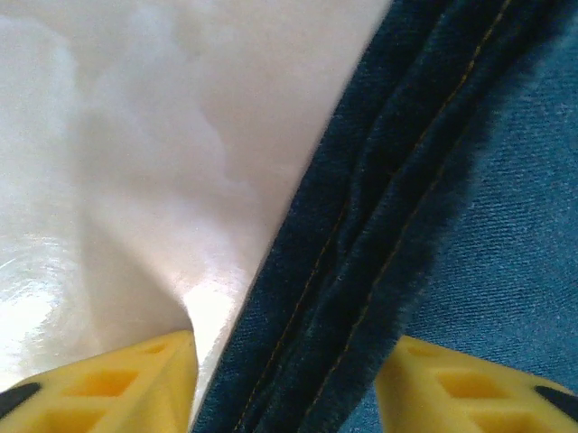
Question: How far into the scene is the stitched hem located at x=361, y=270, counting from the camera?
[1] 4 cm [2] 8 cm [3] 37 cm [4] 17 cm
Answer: 2

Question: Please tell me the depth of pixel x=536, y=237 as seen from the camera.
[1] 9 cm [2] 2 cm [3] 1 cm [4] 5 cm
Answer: 1

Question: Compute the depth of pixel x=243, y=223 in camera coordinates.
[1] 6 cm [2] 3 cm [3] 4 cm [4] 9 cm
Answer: 4

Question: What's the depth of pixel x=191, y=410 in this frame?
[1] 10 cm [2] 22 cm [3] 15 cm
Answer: 1

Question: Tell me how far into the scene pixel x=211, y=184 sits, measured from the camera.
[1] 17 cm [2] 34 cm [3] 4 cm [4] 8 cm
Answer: 4

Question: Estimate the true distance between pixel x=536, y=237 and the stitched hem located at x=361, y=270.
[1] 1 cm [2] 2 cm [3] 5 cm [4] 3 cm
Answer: 3

